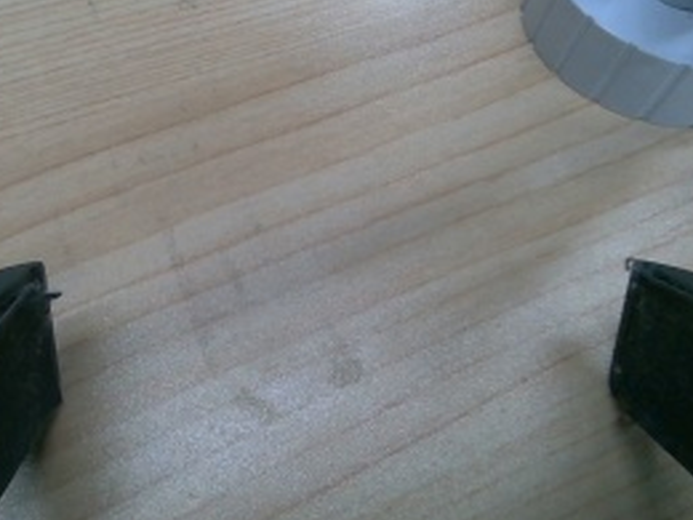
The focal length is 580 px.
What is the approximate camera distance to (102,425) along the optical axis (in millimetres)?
90

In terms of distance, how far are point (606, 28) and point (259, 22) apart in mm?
72

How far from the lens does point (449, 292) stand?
0.107 m

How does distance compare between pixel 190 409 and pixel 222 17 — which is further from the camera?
pixel 222 17

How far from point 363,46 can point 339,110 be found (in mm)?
20

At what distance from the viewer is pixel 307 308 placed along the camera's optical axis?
10.3cm

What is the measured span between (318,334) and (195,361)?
0.070ft

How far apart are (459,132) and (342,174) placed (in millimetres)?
27

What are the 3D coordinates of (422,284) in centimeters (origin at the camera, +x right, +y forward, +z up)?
(1.3, 10.7, -0.4)

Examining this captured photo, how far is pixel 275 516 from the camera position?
3.44 inches

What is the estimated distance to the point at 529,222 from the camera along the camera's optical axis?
115 millimetres

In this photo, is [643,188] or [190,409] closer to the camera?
[190,409]

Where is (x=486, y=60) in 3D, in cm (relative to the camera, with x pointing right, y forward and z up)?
(3.0, 13.3, 4.4)

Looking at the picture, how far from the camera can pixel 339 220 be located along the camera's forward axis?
0.111 meters

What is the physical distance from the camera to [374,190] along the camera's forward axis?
4.51 inches

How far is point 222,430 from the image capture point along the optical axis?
92 millimetres

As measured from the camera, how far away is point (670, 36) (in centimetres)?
12.2

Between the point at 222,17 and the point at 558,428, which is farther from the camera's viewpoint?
the point at 222,17

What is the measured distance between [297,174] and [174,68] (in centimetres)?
3.9

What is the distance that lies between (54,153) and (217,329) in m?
0.051

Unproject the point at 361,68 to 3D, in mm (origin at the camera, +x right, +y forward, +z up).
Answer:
(3, 128, 42)
